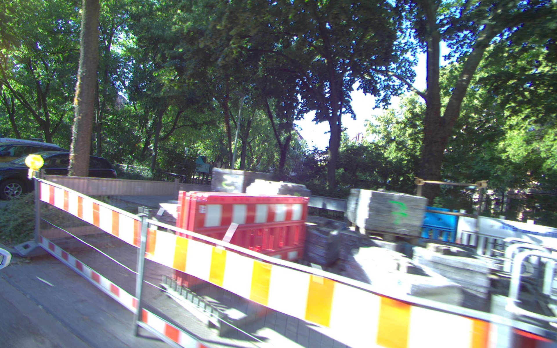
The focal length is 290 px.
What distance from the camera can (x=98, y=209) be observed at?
216 inches

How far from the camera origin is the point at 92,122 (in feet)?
17.8

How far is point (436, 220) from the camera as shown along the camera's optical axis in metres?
5.94

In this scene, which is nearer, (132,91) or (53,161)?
(53,161)

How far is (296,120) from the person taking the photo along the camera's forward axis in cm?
1440

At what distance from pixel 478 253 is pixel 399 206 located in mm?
1972

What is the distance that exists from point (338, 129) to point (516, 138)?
20335mm

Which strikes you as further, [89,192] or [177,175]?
[177,175]

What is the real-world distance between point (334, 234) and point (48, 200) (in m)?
4.23

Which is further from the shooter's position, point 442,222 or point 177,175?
point 177,175

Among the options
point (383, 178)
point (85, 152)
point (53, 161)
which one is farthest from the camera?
point (383, 178)

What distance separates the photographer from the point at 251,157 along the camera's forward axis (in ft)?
202

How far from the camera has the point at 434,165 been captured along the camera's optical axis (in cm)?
1092

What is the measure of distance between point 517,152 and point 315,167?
57.6ft

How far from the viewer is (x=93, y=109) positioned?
17.9 feet

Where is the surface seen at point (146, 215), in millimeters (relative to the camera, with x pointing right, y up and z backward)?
(-2808, -691, -6037)

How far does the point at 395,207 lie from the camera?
13.7 feet

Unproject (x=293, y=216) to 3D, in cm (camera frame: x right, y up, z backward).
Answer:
(22, -52, -447)

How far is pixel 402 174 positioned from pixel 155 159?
13726 mm

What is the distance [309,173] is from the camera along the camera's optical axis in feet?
47.4

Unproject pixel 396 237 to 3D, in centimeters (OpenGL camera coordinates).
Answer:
(178, -82, -438)

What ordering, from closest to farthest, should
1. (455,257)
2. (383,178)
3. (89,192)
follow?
(455,257)
(89,192)
(383,178)

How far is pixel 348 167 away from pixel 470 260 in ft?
33.5
